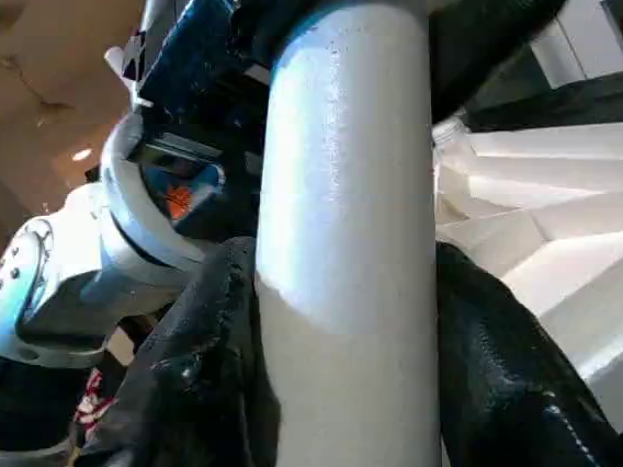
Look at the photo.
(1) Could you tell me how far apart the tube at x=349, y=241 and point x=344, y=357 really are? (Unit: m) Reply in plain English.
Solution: In the real scene, the tube at x=349, y=241 and point x=344, y=357 are separated by 0.02 m, point to point.
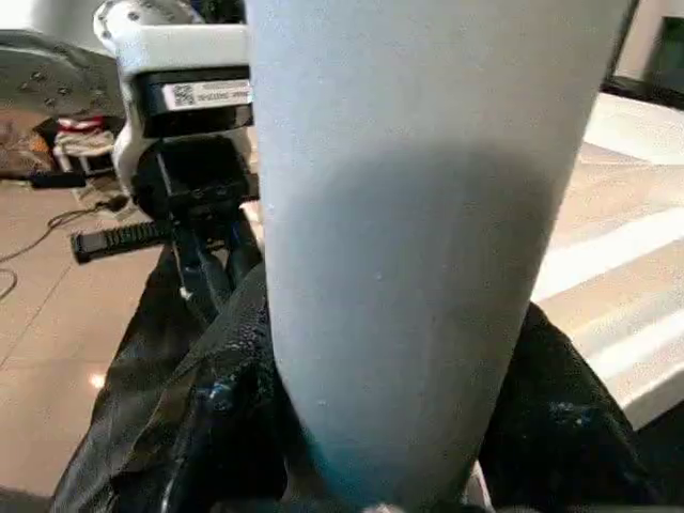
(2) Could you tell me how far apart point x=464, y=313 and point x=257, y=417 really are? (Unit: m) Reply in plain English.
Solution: In the real scene, point x=464, y=313 and point x=257, y=417 are separated by 0.04 m, point to point.
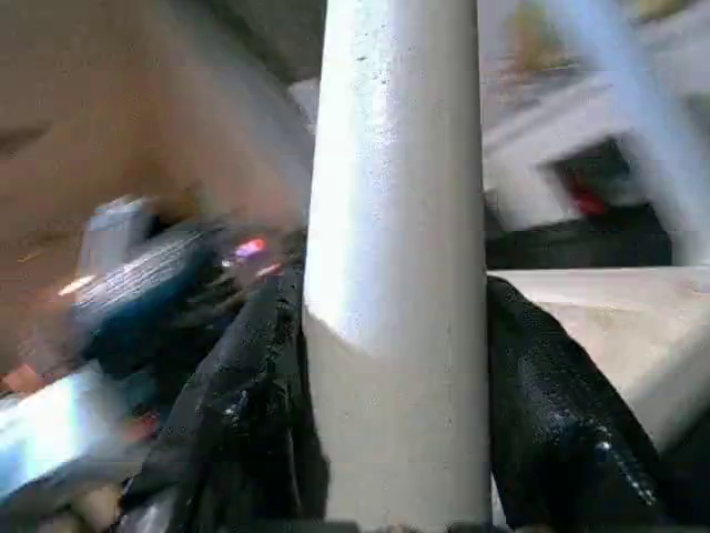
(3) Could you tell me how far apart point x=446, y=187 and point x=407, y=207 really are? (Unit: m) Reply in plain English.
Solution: In the real scene, point x=446, y=187 and point x=407, y=207 are separated by 0.01 m, point to point.
